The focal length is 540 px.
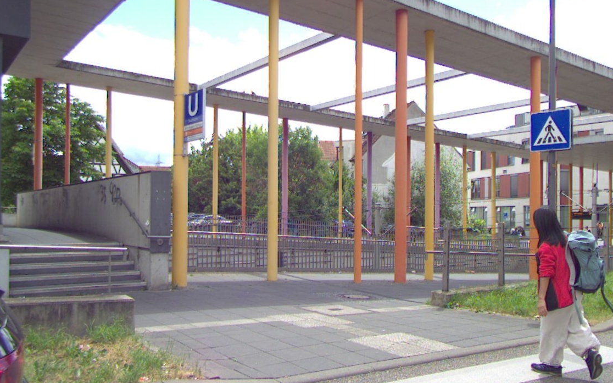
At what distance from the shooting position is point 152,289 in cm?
879

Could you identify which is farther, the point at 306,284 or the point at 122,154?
the point at 122,154

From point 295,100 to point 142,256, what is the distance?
16.6 meters

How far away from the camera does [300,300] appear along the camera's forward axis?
858 centimetres

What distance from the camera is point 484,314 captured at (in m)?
7.91

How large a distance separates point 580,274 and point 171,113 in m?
6.97

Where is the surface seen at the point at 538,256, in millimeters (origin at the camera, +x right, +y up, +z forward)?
(2103, -577, 5115)

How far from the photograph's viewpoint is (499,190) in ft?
240

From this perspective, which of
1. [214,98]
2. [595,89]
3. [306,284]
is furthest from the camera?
[214,98]

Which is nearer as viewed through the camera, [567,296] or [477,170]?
[567,296]

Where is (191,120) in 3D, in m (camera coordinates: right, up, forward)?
(-1.97, 1.16, 9.17)

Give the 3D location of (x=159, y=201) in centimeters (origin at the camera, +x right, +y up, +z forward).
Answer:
(-255, -16, 914)

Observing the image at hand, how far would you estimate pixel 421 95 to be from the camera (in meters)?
14.7

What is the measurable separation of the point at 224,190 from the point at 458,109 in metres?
22.8

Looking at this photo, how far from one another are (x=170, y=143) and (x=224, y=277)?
2.94 meters

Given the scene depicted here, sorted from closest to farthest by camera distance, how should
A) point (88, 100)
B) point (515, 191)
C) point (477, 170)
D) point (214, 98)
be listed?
point (214, 98), point (88, 100), point (515, 191), point (477, 170)

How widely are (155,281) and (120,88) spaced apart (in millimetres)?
15154

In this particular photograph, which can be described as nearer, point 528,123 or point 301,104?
point 528,123

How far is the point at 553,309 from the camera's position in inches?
193

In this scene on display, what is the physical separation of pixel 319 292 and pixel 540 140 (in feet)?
14.1

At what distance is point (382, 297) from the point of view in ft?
30.6

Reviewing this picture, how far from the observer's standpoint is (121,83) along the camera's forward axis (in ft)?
69.5

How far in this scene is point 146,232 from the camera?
29.3ft
